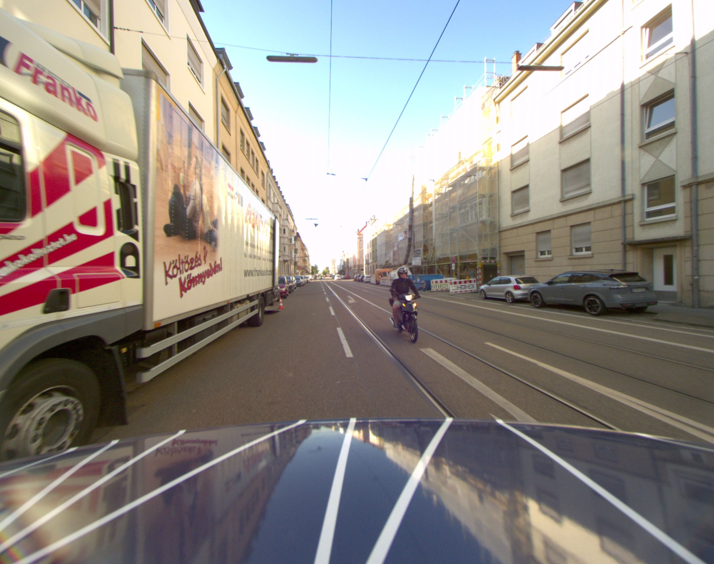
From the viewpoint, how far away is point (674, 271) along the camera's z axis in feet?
37.7

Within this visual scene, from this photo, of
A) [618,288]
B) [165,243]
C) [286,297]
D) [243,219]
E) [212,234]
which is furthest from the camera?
[286,297]

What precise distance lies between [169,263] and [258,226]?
17.0 ft

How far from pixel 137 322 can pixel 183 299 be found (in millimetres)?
968

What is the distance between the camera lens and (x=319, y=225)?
23.0 meters

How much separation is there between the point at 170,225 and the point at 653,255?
1724 centimetres

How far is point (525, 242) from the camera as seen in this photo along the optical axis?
18928 mm

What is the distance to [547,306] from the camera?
544 inches

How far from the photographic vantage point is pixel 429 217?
32129mm

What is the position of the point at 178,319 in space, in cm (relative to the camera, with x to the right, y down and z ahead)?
(-246, 51, 389)

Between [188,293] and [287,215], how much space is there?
56418 mm

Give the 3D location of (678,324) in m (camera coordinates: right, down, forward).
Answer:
(9.46, 1.24, 8.54)

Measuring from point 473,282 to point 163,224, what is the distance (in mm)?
21158

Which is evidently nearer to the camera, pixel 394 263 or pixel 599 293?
pixel 599 293

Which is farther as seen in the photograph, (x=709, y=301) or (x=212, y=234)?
(x=709, y=301)

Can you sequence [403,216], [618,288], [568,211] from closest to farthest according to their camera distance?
[618,288] → [568,211] → [403,216]

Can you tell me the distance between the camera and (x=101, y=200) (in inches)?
106

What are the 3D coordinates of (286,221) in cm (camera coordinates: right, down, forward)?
(-1291, -1116, 5148)

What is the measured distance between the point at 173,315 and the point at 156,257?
856 millimetres

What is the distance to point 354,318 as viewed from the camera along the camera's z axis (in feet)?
36.3

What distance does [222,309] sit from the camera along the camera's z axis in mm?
5672

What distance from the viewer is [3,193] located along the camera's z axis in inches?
72.8

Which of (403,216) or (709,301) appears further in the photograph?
(403,216)
